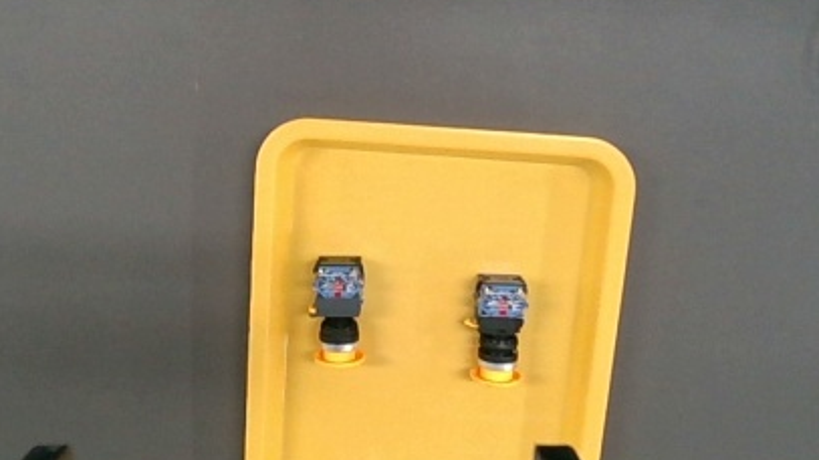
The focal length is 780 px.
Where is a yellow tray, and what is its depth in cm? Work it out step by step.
Position in the image: (386, 456)
Endpoints: (250, 329), (612, 356)
Size in pixels = sqrt((612 - 250)^2 + (356 - 329)^2) = 363 px
Actual size: about 26.6 cm
Depth = focal length * actual size / size in pixels = 780 * 26.6 / 363 = 57.2 cm
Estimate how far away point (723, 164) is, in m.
0.562
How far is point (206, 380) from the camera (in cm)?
61.7
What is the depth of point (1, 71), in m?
0.584
